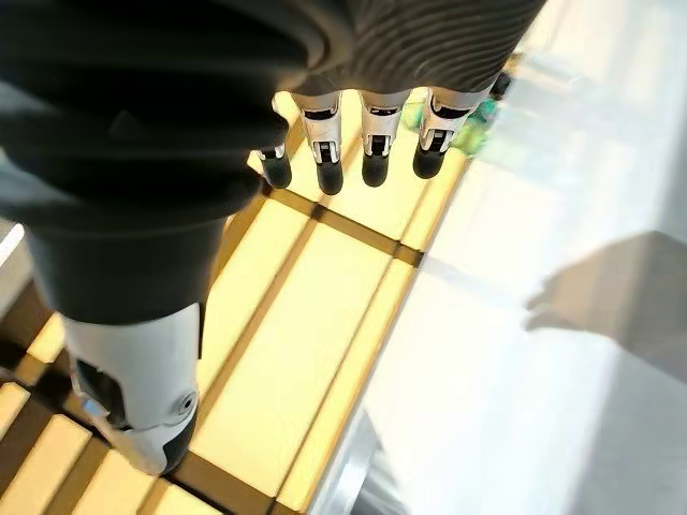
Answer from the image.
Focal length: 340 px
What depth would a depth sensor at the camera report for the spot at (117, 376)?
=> Along the camera's viewing axis, the spot at (117, 376) is 7.5 centimetres out.
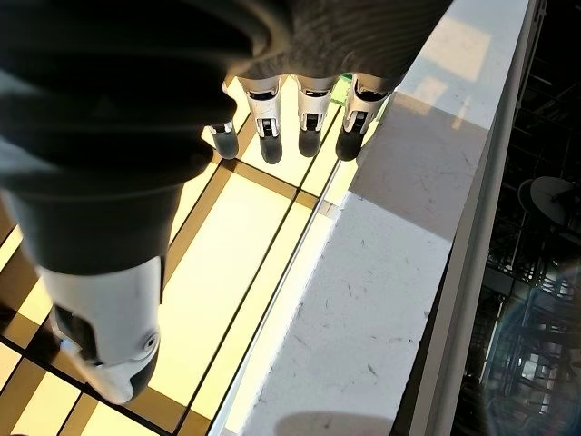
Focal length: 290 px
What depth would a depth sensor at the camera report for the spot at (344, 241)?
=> Along the camera's viewing axis, the spot at (344, 241) is 11.8 centimetres out.
